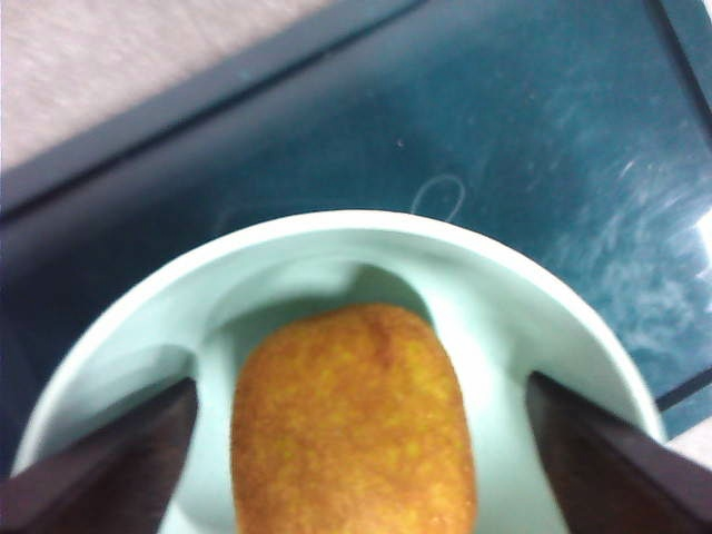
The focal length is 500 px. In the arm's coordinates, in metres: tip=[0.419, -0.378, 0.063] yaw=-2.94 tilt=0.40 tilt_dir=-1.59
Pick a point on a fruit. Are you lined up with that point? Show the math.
Fruit: at (355, 423)
Where the gripper would land: (368, 389)
Error right in the image ~ -0.005 m
Error up in the image ~ -0.002 m
Image right, in the arm's axes = (cos(yaw), sin(yaw)) = (cos(-2.94), sin(-2.94)) = (-0.980, -0.200)
Image up, in the arm's axes = (-sin(yaw), cos(yaw)) = (0.200, -0.980)
Move = error right * image right + error up * image up = -0.005 * (-0.980, -0.200) + (-0.002) * (0.200, -0.980) = (0.004, 0.003) m
Target = tip + move = (0.419, -0.378) + (0.004, 0.003) = (0.423, -0.375) m
Length of the move = sqrt(0.004**2 + 0.003**2) = 0.005 m
Lined up (within 0.02 m)? 0.005 < 0.02, so yes
